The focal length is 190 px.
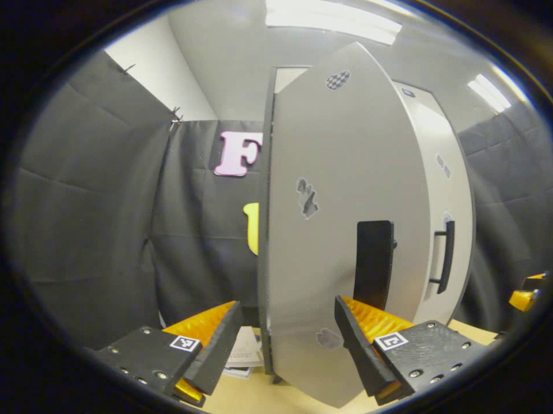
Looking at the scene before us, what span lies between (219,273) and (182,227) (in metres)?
0.339

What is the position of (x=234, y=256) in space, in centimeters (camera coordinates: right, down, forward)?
(-21.6, 28.8, 89.3)

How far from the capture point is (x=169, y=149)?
97.2 cm

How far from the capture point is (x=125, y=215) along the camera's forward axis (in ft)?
2.179

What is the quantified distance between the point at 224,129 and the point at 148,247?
91.7 cm

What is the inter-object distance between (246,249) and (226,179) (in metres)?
0.448

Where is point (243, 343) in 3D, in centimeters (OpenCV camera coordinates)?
(-13.6, 60.8, 52.4)

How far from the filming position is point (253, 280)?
0.871 meters

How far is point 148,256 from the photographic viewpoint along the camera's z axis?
0.777 m

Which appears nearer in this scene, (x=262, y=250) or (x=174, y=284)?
(x=262, y=250)

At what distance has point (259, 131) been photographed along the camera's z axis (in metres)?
1.076

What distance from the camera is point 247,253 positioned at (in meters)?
0.906

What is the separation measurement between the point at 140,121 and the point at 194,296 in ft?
3.820

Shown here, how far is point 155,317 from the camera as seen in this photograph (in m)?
0.659

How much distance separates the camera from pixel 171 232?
87.3cm

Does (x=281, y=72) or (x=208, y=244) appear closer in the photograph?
(x=281, y=72)

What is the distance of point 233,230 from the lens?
925 millimetres

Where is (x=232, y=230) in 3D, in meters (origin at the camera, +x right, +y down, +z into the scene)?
(-0.229, 0.136, 0.925)

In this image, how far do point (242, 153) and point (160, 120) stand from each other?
64.3cm

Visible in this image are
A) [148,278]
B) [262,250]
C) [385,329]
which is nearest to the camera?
[385,329]

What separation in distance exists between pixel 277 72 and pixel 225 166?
27.41 inches

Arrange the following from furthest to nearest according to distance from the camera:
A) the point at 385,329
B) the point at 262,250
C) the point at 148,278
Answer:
the point at 148,278 > the point at 262,250 > the point at 385,329
